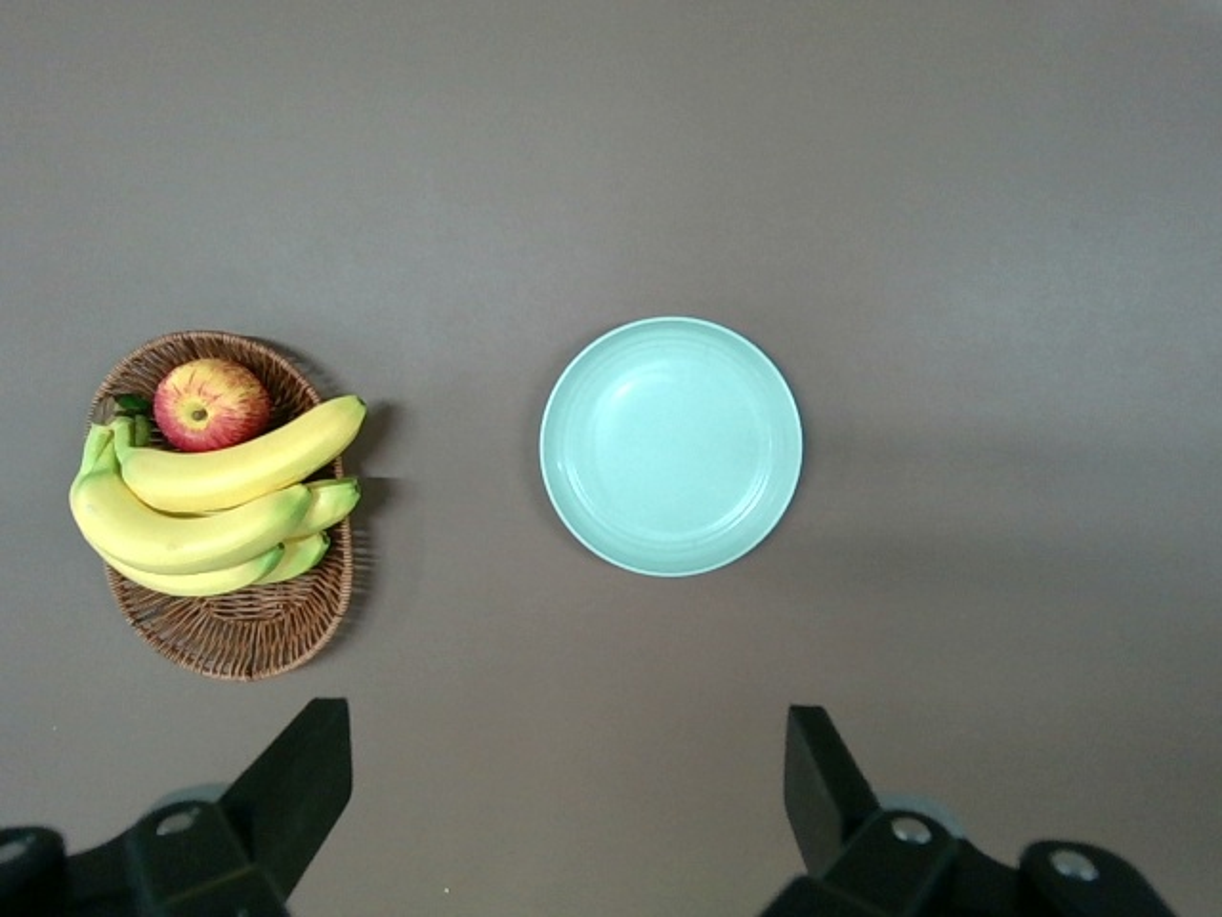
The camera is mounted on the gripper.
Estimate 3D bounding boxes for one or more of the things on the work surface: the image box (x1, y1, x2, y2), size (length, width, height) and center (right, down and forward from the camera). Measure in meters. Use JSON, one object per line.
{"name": "turquoise plate", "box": [540, 317, 802, 577], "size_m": [0.193, 0.193, 0.018], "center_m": [0.047, -0.008, 0.577]}

